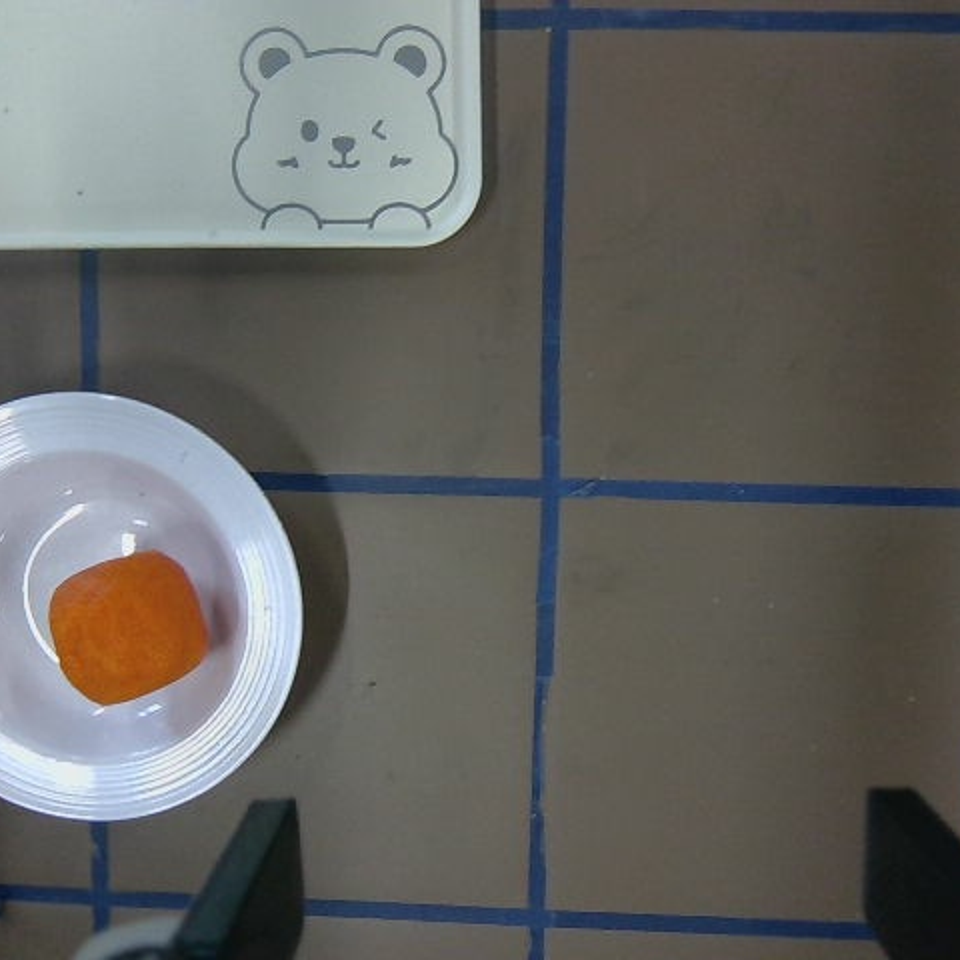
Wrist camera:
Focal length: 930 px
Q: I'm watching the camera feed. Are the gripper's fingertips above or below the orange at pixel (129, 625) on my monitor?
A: below
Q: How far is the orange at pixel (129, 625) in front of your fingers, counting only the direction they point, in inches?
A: 10.8 inches
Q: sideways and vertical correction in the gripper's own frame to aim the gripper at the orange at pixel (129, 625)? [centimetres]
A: 19.1 centimetres left; 4.1 centimetres down
